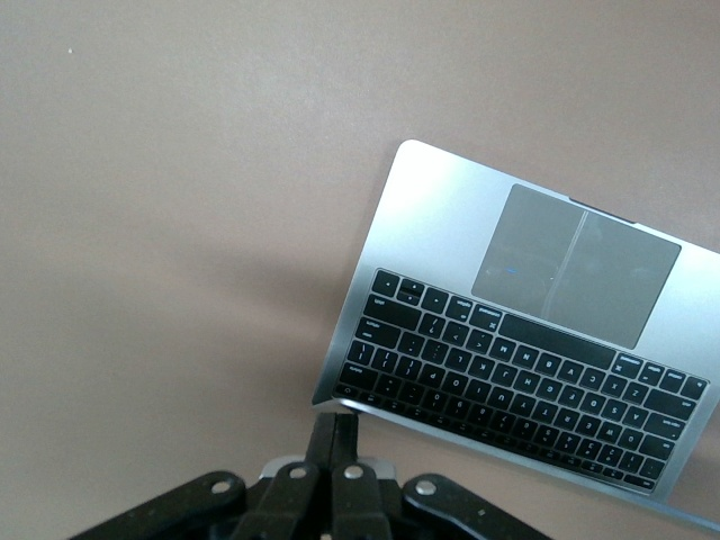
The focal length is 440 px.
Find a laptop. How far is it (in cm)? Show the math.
Pixel: (533, 329)
Endpoints: (516, 463), (594, 209)
Apparent size = sqrt((594 - 516)^2 + (463 - 209)^2) = 266 px
Physical size: about 20.4 cm
Depth = focal length * physical size / apparent size = 440 * 20.4 / 266 = 33.7 cm
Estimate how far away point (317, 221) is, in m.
0.31
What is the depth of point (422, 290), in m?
0.32
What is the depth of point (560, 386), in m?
0.33
